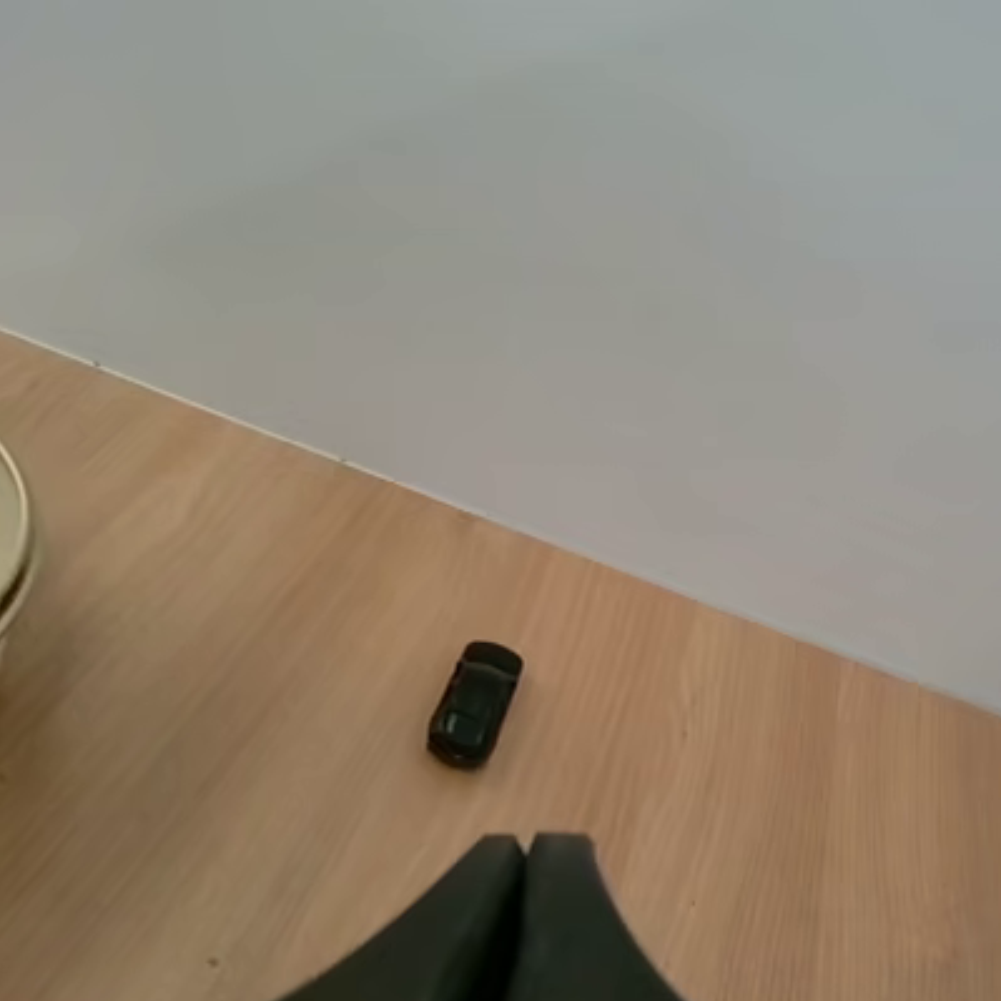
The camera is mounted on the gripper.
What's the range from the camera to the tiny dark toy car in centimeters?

40.2 cm

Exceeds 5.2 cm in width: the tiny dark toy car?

No

